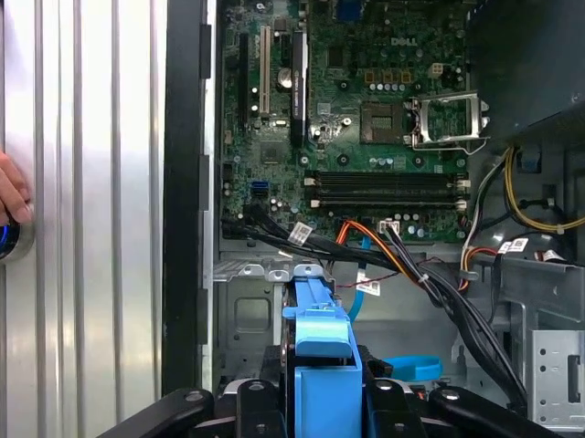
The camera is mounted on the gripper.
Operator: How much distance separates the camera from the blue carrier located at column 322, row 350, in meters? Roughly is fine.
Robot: 0.11
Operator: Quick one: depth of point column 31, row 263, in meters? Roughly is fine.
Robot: 0.37
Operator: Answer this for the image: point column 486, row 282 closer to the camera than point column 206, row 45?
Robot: Nope
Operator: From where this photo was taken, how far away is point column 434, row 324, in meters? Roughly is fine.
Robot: 0.38
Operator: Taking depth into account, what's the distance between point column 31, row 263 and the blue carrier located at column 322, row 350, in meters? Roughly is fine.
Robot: 0.38
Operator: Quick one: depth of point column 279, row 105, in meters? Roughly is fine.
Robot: 0.36
